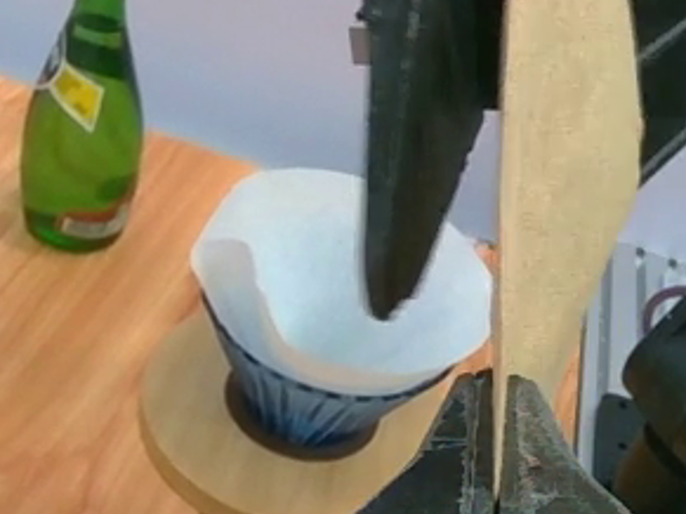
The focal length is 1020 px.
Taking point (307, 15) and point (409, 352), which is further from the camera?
point (307, 15)

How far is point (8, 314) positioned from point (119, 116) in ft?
0.422

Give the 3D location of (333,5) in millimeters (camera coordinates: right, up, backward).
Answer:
(-4, 191, -791)

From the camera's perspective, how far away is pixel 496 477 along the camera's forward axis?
104 millimetres

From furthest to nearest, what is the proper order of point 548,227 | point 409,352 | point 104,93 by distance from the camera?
point 104,93 → point 409,352 → point 548,227

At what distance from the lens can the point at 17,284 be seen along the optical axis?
63.5 cm

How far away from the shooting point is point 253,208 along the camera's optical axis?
354 mm

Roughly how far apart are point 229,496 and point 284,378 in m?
0.052

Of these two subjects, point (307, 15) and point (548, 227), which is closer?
point (548, 227)

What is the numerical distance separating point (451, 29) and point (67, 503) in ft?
1.318

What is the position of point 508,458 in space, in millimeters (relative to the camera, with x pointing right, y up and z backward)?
(18, -21, -107)

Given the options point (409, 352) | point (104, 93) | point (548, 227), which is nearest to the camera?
point (548, 227)

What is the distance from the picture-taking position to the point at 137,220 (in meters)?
0.711

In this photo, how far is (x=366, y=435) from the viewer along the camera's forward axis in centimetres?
38.6

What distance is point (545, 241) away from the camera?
0.136 metres

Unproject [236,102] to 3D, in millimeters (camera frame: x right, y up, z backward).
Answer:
(-82, 125, -854)

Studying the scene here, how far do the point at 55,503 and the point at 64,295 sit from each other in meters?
0.156

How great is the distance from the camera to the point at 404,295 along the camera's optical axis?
0.166m

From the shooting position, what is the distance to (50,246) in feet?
2.189

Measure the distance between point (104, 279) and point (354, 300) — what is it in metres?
0.352

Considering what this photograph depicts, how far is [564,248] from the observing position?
0.141m

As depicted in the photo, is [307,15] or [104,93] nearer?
[104,93]

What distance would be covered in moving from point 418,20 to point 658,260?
2.349ft
